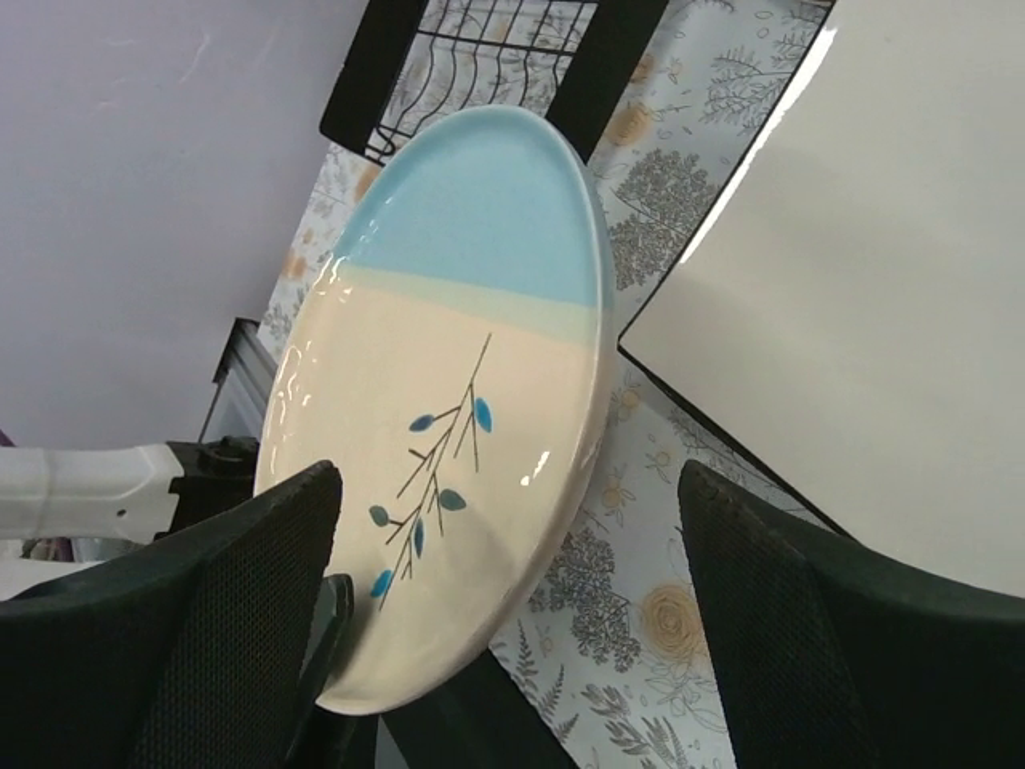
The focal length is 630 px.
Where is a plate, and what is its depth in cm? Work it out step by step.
Position in the image: (446, 369)
Opposite edges: (343, 712), (530, 114)
Size in the image = sqrt((530 - 343)**2 + (712 - 114)**2) = 627 px
True size ~ 18.7 cm
Distance from the camera = focal length * true size / size in the image = 630 * 18.7 / 627 = 18.8 cm
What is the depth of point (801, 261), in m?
0.281
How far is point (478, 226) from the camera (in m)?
0.208
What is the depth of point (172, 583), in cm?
7.6
